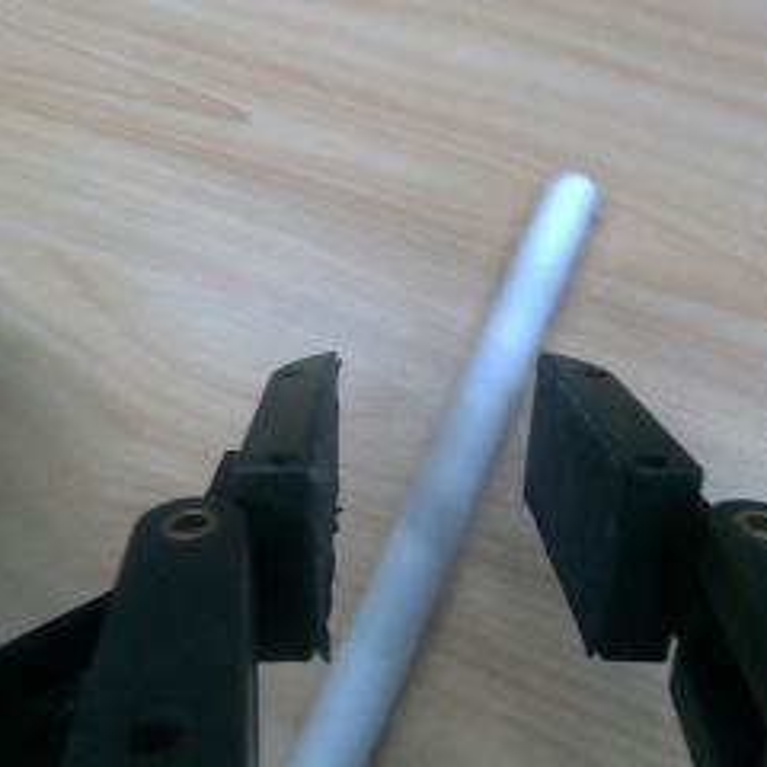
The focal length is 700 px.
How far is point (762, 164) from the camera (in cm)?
16.9
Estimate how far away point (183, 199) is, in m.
0.180
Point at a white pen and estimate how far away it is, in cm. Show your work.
Location: (458, 464)
Opposite edges: (426, 464), (482, 488)
Span in pixels = sqrt((482 - 426)**2 + (488 - 464)**2) = 61 px
True span ~ 1.2 cm
Depth = focal length * true span / span in pixels = 700 * 1.2 / 61 = 13.8 cm
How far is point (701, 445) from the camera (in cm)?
14.4
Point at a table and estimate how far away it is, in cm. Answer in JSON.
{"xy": [14, 193], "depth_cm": 18.6}
